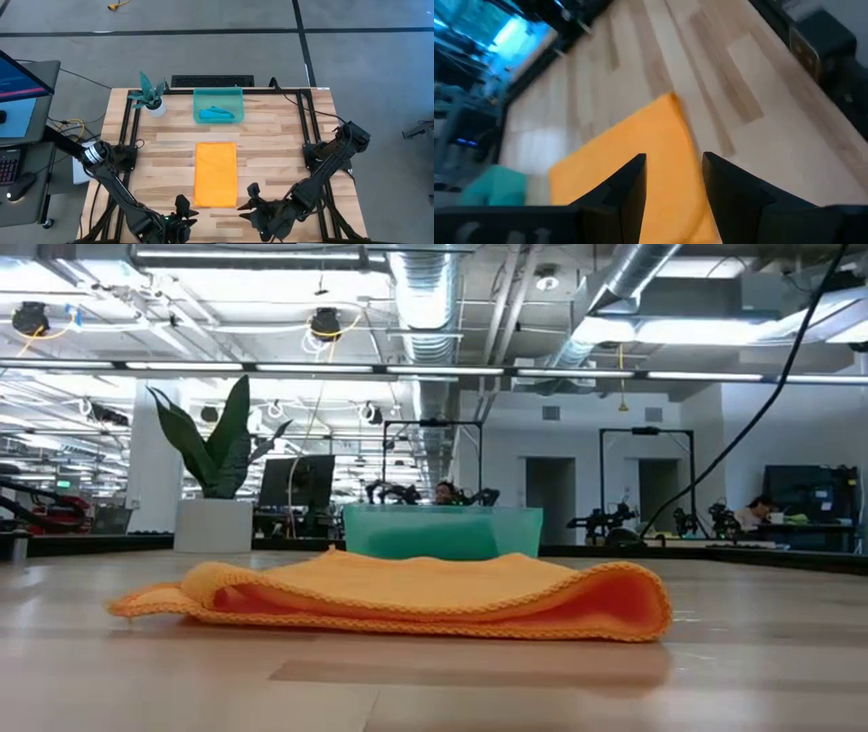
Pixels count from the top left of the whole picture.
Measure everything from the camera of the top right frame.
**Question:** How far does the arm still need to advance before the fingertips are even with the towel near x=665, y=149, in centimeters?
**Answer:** 16.9 centimeters

